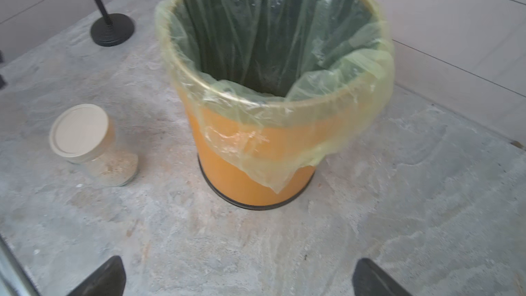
the oatmeal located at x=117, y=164 lateral offset from the jaws:
Left: 200 mm.
